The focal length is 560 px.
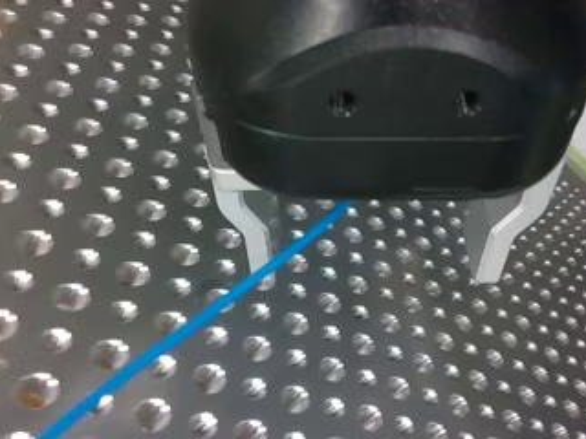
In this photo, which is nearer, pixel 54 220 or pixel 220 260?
pixel 54 220

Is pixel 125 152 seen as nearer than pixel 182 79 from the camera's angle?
Yes

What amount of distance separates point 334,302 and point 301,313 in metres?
0.02

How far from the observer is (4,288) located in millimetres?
151

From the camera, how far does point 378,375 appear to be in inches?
7.69

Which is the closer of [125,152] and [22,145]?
[22,145]

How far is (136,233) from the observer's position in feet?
0.60

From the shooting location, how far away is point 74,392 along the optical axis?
0.14m

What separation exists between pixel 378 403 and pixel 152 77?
0.16 meters

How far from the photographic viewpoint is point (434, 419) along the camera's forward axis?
0.640 feet

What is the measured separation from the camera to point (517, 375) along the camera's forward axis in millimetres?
236

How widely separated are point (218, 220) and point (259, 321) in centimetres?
4.2

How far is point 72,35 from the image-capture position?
0.23 m

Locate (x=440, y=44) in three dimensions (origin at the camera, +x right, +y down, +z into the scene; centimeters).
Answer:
(2.0, -2.3, 7.3)

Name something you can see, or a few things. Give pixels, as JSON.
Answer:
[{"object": "thin blue cable", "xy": [215, 306]}]

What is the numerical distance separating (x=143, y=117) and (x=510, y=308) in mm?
190

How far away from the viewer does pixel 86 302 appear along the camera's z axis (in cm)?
16.0

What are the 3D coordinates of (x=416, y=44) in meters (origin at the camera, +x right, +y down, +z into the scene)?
(0.016, -0.023, 0.073)
